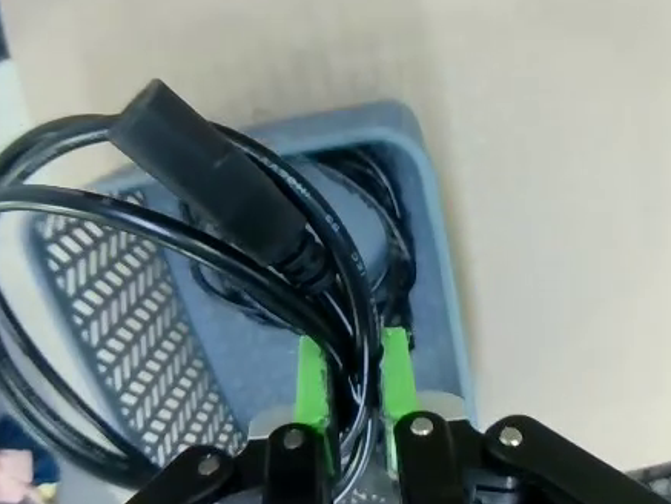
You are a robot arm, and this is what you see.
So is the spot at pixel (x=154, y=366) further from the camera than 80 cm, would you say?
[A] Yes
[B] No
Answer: B
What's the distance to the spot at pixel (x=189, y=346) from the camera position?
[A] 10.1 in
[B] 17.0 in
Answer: B
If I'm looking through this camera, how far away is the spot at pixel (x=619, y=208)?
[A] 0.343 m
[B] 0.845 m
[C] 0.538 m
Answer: A
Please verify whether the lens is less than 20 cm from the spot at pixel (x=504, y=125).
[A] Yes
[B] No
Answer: B
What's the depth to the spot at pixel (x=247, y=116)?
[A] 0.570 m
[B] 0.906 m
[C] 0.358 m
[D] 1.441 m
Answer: C
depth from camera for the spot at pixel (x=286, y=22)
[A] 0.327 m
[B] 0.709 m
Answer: A
